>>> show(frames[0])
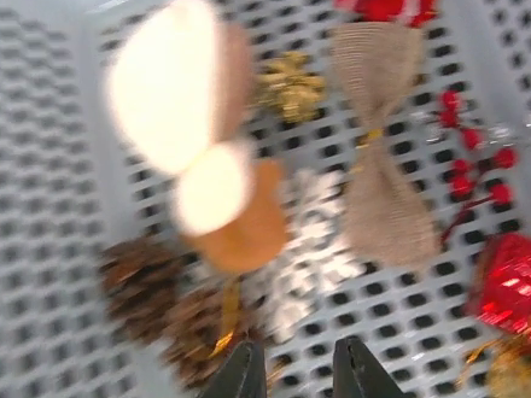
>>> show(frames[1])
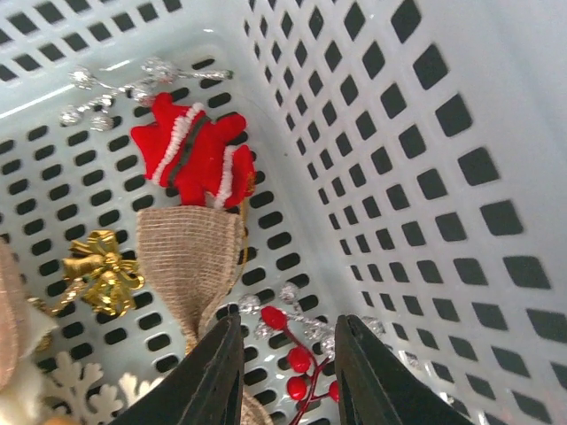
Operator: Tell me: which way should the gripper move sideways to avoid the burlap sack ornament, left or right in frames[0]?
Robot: left
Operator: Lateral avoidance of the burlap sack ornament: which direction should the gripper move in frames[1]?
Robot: right
